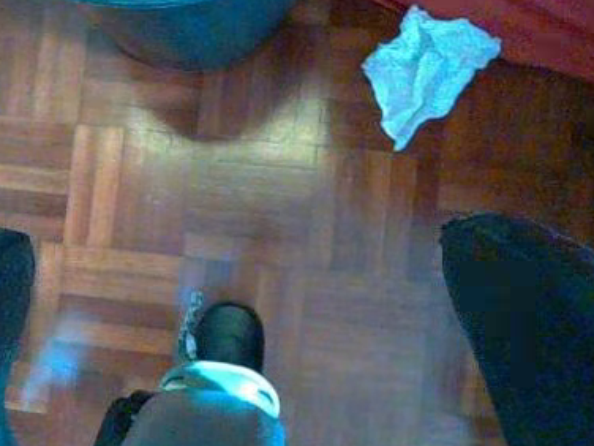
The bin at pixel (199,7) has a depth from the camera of 38 cm.
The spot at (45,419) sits 62 cm from the camera.
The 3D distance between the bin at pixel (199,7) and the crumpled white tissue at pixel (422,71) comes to 29 cm.
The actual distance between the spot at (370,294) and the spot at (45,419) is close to 35 cm.
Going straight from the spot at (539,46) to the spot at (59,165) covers 47 cm.
